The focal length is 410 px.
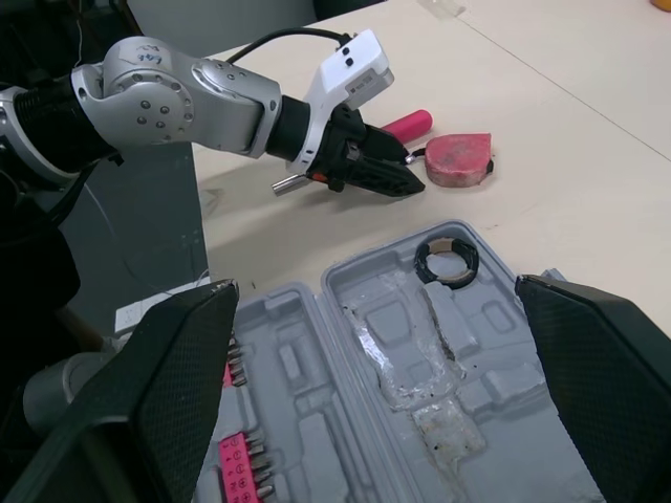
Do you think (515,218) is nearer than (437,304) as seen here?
No

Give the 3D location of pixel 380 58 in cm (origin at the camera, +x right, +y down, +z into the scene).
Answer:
(2.9, -13.5, 28.5)

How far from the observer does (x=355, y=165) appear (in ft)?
1.091

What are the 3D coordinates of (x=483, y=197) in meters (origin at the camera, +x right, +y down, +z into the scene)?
(0.125, -0.047, 0.352)

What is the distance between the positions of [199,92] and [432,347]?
0.228 m

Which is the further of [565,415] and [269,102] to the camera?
[269,102]

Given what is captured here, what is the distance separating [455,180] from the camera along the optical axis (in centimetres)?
36.0

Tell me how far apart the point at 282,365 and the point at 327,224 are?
0.137 meters

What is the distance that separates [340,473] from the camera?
0.218m

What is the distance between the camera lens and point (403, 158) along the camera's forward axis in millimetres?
365

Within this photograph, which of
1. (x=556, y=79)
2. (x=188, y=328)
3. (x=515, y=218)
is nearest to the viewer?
(x=188, y=328)

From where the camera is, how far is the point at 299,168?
0.328 meters

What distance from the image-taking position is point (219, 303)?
3.50 inches

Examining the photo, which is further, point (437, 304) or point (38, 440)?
point (38, 440)

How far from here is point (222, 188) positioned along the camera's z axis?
0.424 m

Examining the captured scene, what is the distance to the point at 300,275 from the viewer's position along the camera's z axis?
0.332 metres

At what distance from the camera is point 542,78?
45.3 cm

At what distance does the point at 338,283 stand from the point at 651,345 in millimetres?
248

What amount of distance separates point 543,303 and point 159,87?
0.856 ft

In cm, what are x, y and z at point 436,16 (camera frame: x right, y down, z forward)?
(14.5, -34.6, 60.0)

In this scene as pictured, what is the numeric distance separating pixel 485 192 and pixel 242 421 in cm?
26.3

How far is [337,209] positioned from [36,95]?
9.14 inches

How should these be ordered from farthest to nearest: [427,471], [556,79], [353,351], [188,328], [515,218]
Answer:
[556,79] → [515,218] → [353,351] → [427,471] → [188,328]
